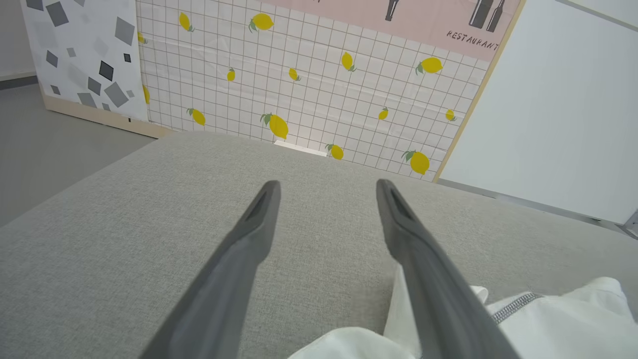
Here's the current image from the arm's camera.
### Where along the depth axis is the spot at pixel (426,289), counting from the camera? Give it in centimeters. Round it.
6 centimeters

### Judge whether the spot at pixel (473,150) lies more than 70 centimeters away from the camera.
yes

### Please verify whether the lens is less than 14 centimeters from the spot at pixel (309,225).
no

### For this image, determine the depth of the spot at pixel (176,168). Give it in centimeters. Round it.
35 centimeters

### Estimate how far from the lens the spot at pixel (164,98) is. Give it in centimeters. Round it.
98 centimeters

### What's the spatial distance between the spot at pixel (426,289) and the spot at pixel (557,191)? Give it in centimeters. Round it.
155 centimeters

